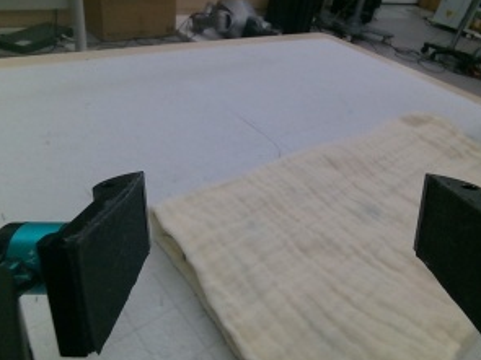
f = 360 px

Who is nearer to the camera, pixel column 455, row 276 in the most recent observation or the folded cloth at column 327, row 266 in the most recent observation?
Pixel column 455, row 276 in the most recent observation.
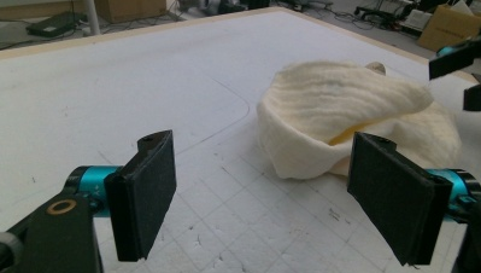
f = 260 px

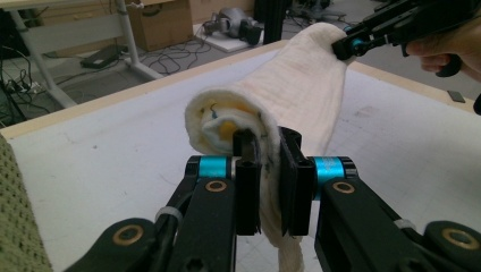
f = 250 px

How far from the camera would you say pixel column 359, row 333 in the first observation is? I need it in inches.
6.4 in.
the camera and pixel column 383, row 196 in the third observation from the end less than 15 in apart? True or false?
True.
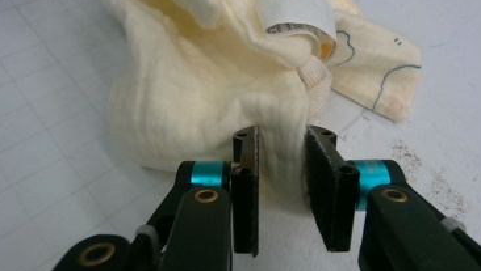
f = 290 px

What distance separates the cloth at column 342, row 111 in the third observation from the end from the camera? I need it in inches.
6.5 in.
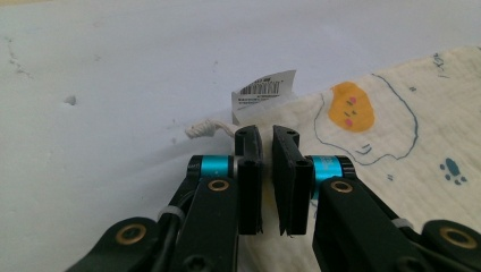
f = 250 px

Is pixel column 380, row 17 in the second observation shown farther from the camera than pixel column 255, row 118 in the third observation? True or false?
True.
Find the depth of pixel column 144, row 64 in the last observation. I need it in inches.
6.0 in.
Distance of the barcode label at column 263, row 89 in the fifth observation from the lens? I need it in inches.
5.2 in.
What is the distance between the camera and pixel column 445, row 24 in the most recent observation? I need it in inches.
9.4 in.
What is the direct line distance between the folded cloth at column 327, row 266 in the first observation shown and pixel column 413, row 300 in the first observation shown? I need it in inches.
1.8 in.
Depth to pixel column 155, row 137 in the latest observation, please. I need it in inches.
5.0 in.
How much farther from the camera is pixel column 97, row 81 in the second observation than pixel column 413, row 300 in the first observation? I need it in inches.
3.3 in.
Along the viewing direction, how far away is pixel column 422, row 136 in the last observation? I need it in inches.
6.1 in.
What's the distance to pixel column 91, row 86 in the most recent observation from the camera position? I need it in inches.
5.4 in.
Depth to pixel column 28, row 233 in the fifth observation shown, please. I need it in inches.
3.8 in.
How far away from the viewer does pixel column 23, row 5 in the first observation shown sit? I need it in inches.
61.4 in.
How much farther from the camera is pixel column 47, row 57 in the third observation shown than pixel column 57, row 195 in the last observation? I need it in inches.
79.6 in.
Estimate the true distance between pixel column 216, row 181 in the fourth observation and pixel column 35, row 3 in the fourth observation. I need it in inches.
7.8 in.
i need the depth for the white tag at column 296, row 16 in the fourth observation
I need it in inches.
4.9 in.
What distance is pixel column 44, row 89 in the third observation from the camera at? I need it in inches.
64.4 in.
